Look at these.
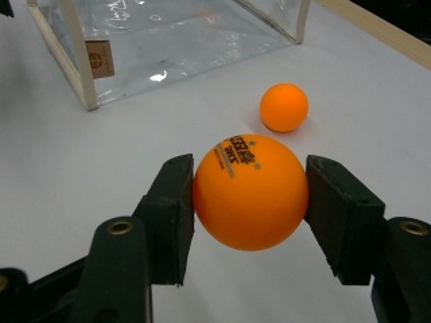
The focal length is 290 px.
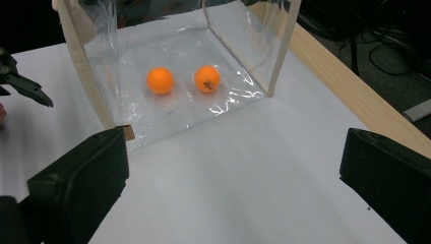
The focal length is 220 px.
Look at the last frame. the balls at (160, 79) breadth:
39 mm
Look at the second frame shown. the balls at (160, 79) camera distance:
324 mm
